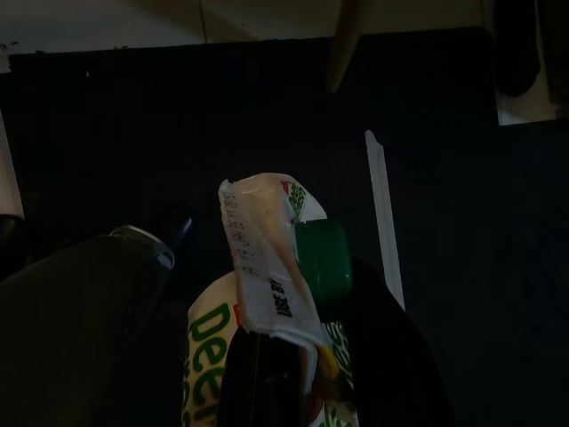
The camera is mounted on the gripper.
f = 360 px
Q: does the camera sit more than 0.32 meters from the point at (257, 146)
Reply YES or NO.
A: YES
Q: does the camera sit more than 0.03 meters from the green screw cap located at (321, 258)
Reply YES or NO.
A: YES
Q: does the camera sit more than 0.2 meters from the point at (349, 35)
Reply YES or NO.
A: YES
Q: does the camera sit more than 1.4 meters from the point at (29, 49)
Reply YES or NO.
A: NO
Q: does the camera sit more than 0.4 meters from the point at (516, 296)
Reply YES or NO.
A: YES
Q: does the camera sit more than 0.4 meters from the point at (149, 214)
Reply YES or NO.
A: YES
